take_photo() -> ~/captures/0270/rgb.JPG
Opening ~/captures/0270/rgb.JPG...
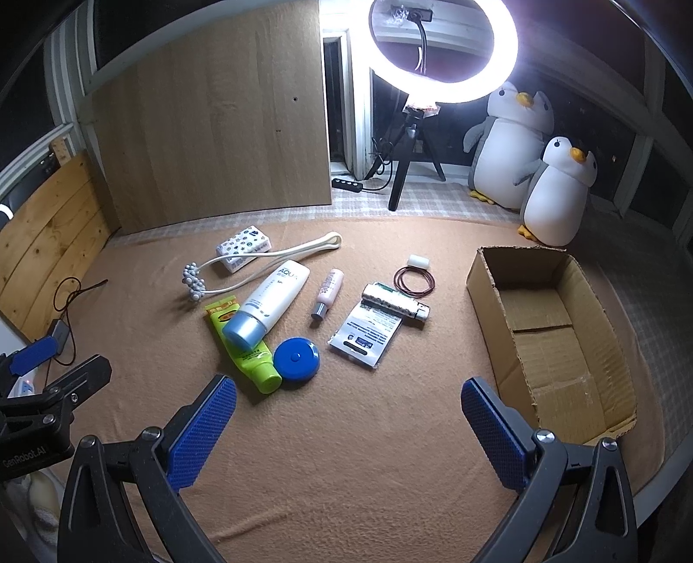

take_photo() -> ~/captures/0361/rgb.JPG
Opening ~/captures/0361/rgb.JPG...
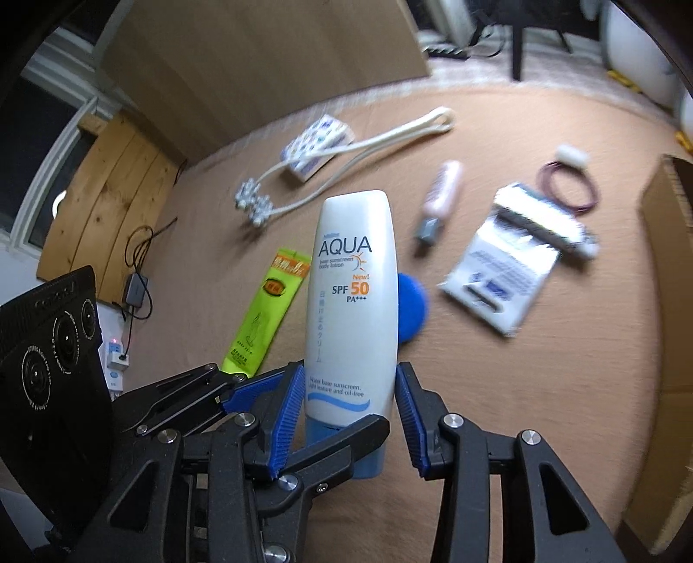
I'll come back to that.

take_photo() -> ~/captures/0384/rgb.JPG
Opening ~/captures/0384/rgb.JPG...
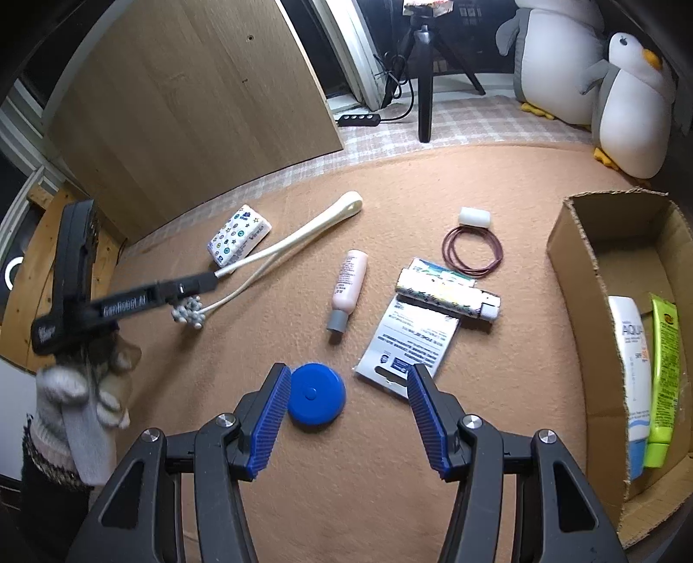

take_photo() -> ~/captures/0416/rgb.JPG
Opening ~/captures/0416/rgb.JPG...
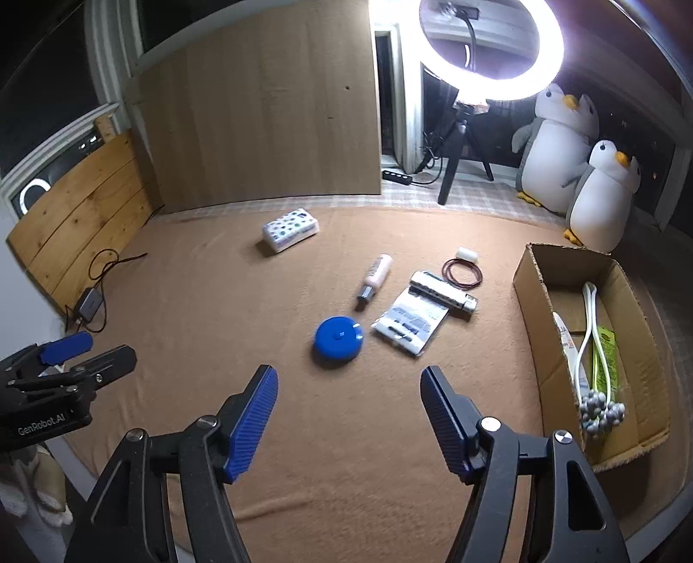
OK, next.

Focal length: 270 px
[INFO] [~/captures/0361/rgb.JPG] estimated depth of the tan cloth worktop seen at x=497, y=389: 14 centimetres
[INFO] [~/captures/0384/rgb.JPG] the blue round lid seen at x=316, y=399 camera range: 20 centimetres
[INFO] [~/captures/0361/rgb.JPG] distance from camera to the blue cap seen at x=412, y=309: 17 centimetres
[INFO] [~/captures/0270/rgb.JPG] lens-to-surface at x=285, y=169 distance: 44 centimetres
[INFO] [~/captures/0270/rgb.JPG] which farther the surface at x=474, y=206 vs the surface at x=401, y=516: the surface at x=474, y=206
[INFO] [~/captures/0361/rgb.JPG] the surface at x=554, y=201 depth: 15 centimetres
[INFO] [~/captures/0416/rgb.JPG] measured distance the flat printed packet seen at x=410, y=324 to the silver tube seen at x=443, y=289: 6 centimetres
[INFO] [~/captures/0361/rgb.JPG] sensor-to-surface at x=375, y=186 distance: 23 centimetres
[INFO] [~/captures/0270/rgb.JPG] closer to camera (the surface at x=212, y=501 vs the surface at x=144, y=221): the surface at x=212, y=501
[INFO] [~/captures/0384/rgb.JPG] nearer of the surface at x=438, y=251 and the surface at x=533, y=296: the surface at x=533, y=296
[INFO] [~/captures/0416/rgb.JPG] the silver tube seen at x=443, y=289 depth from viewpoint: 29 centimetres
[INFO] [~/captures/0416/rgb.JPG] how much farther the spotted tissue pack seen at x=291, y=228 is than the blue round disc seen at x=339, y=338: 11 centimetres
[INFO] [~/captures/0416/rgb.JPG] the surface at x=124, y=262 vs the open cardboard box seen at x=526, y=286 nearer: the open cardboard box seen at x=526, y=286
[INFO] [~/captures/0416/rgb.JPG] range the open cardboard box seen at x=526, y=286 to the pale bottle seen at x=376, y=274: 19 centimetres
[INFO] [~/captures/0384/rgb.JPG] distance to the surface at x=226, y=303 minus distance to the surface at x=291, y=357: 5 centimetres
